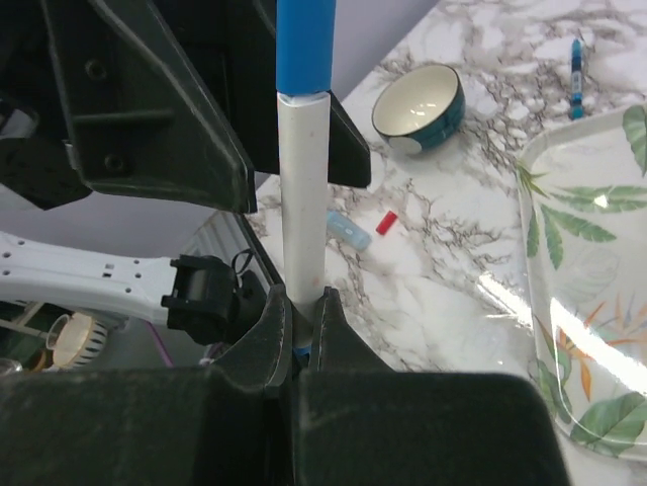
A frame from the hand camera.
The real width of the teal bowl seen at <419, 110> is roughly 10.9cm.
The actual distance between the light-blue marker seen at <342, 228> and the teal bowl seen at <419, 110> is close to 18.4cm.
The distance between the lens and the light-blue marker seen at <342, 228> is 52.4cm.
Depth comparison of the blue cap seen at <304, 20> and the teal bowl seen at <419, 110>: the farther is the teal bowl.
